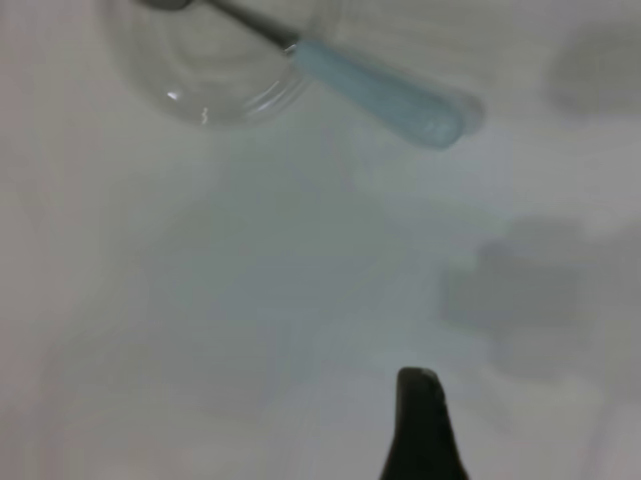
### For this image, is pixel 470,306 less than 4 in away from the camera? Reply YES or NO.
NO

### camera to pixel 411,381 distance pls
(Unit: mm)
117 mm

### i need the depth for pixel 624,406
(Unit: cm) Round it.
20 cm

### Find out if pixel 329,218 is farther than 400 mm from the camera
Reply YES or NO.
NO

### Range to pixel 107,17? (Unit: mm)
236 mm

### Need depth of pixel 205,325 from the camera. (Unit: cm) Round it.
25 cm

